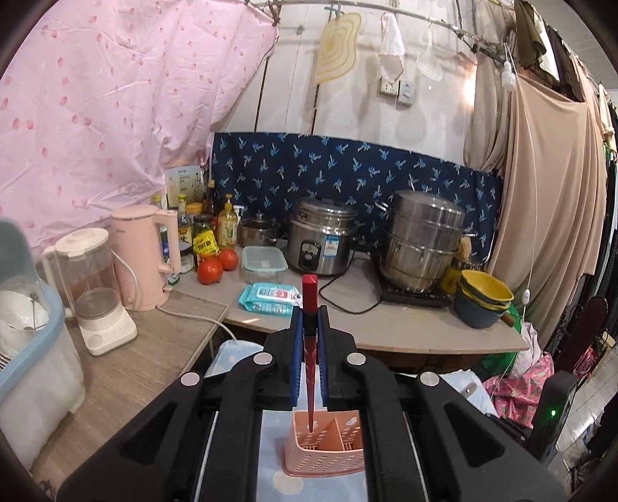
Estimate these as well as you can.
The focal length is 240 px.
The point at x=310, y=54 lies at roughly 89.3 cm from the camera.
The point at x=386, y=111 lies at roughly 97.3 cm from the camera.
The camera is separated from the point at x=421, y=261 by 69.7 cm.
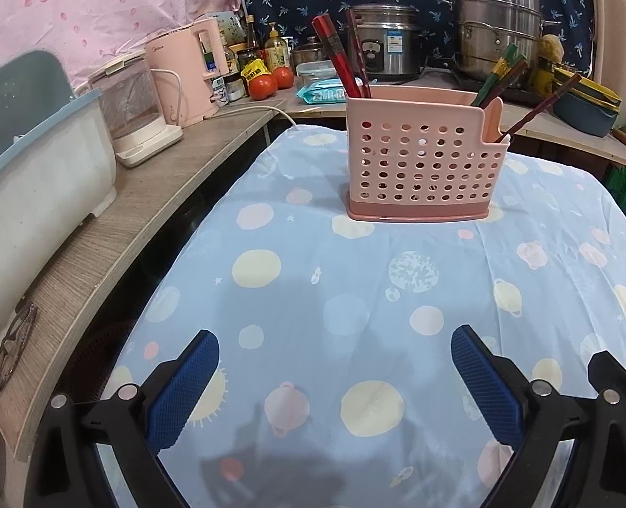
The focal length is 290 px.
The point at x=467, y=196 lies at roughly 30.1 cm from the camera.
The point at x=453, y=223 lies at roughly 31.3 cm from the camera.
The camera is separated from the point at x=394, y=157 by 27.3 cm.
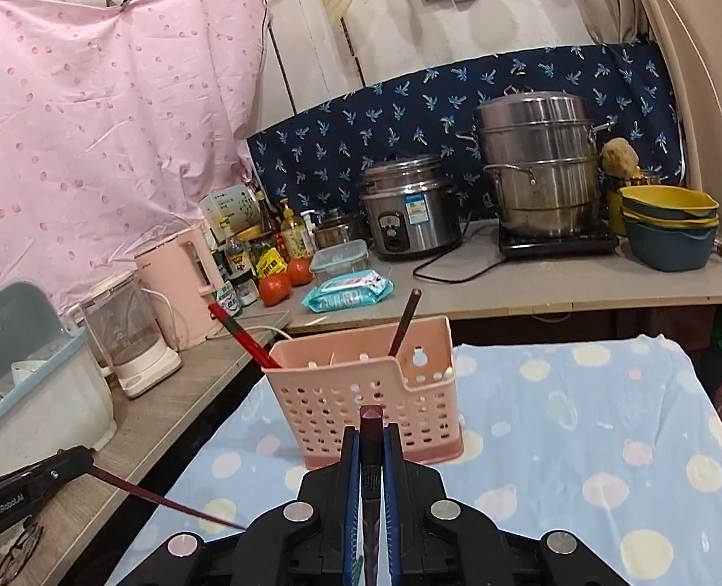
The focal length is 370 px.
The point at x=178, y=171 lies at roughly 103.8 cm from the camera.
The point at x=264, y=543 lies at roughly 5.8 cm from the camera.
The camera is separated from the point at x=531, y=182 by 70.1 cm.
